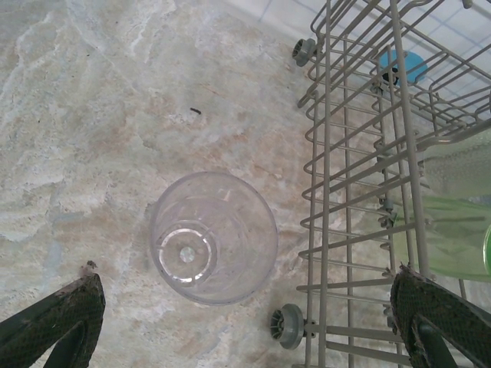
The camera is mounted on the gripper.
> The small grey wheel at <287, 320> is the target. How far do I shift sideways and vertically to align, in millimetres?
Slide 33 millimeters to the right and 138 millimeters down.
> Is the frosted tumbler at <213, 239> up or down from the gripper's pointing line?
In the gripper's own frame, the vertical direction toward the frosted tumbler at <213, 239> is down.
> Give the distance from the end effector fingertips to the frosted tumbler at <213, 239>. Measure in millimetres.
Around 185 millimeters, I'd say.
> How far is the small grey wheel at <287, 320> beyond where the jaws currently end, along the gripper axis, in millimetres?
98 millimeters in the pointing direction.
